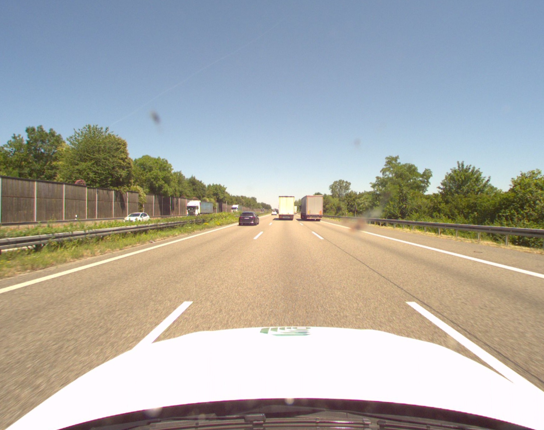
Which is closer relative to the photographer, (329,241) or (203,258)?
(203,258)

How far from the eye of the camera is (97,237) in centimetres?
1383

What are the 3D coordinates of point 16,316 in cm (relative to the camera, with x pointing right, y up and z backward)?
(-381, -149, -482)

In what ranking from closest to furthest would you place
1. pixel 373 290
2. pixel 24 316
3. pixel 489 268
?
1. pixel 24 316
2. pixel 373 290
3. pixel 489 268

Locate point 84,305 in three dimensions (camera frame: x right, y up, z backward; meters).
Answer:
(-3.12, -1.49, -5.34)

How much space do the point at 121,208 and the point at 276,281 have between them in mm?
54693

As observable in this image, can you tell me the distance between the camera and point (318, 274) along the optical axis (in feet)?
24.3

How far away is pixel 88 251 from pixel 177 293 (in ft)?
25.4

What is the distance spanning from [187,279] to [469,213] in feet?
76.1

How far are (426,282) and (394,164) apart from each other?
1651 inches

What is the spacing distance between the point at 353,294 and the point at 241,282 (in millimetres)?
2373

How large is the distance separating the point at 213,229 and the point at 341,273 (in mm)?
20488

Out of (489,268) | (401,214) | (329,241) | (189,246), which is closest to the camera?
(489,268)

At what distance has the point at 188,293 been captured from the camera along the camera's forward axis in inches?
234

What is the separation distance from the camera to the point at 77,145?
4757 cm

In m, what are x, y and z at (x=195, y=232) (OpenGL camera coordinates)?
(-5.70, -1.26, -23.53)

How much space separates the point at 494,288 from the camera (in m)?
5.87

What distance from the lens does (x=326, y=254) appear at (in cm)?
1079

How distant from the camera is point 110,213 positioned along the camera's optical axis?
52027 millimetres

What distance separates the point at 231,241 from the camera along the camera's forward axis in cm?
1604

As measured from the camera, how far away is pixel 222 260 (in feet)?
32.2

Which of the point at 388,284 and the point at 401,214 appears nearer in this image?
the point at 388,284

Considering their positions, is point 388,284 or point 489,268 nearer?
point 388,284
